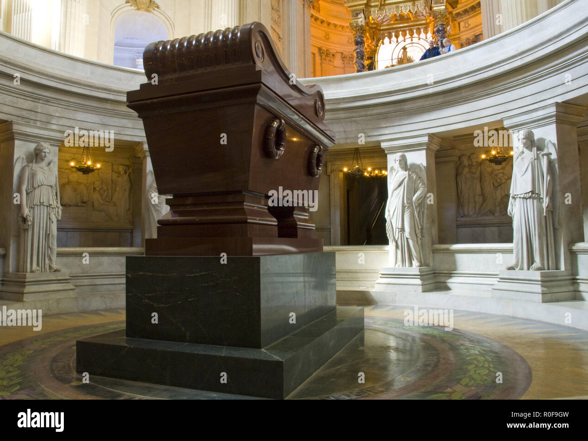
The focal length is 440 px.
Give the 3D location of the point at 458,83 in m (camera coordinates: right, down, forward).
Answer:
(3.03, -2.52, 8.09)

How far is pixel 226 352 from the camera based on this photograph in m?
2.50

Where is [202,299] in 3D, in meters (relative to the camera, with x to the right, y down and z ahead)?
(-0.57, 0.49, 2.72)

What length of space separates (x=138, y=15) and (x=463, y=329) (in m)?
13.4

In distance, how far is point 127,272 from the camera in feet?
9.73

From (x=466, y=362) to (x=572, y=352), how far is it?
1.35 meters

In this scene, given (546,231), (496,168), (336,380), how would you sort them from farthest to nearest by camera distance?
(496,168) → (546,231) → (336,380)

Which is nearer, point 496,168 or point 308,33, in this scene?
point 496,168

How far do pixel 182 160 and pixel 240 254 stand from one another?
80 cm

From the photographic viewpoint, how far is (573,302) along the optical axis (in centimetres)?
625

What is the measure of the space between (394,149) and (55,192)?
646 centimetres

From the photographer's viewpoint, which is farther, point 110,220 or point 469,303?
point 110,220

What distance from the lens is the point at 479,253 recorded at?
8109mm

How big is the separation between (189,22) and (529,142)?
1101 centimetres

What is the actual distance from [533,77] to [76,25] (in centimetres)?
1117

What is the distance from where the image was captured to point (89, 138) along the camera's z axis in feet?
29.2

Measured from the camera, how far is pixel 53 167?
7.77 metres

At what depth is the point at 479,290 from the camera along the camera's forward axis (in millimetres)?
7944

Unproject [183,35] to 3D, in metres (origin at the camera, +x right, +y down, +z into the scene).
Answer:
(-3.39, -5.69, 13.46)

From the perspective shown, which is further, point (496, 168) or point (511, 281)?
point (496, 168)

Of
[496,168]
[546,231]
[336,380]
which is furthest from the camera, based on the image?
[496,168]

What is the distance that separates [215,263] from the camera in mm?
2688

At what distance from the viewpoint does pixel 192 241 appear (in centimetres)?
290
